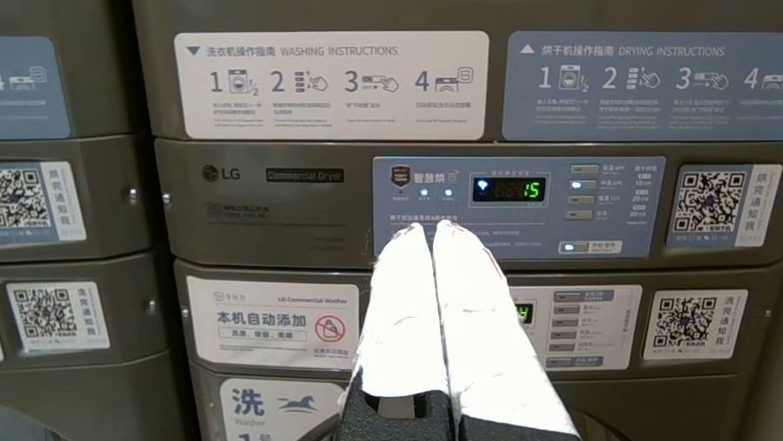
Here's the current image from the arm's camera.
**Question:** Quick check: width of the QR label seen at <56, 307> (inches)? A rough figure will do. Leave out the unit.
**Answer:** 4

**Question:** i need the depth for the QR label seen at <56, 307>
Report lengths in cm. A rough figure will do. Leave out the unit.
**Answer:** 63

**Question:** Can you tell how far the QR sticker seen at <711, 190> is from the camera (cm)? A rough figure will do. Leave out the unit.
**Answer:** 55

